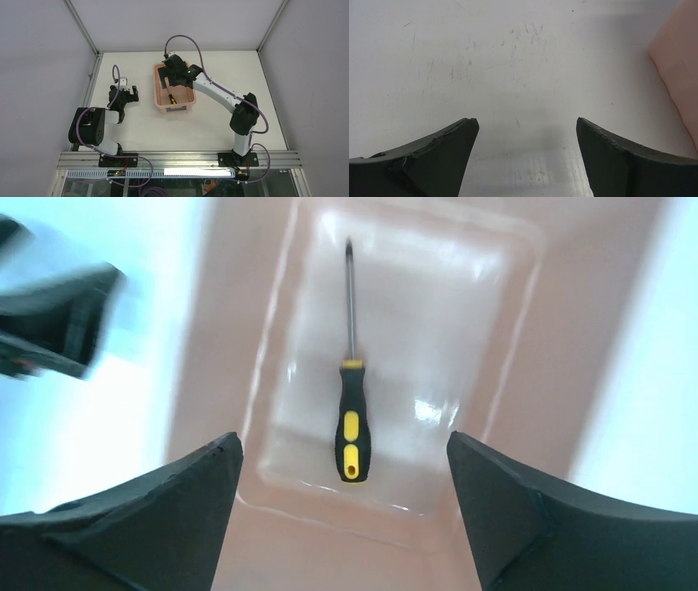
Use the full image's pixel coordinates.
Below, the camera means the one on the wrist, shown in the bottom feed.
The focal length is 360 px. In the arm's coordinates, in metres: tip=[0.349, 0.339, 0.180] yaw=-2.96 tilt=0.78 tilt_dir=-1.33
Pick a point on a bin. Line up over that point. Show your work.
Bin: pixel (233, 344)
Where the gripper would land: (359, 399)
Error right in the image ~ -0.115 m
Error up in the image ~ 0.048 m
Image right, in the arm's axes = (cos(yaw), sin(yaw)) = (cos(-2.96), sin(-2.96)) = (-0.984, -0.181)
Image up, in the arm's axes = (-sin(yaw), cos(yaw)) = (0.181, -0.984)
Move = error right * image right + error up * image up = -0.115 * (-0.984, -0.181) + 0.048 * (0.181, -0.984) = (0.122, -0.026) m
Target = tip + move = (0.349, 0.339) + (0.122, -0.026) = (0.471, 0.313) m
Distance to move = sqrt(0.122**2 + (-0.026)**2) = 0.125 m
Lined up before moving (within 0.02 m)? 0.125 >= 0.02, so no
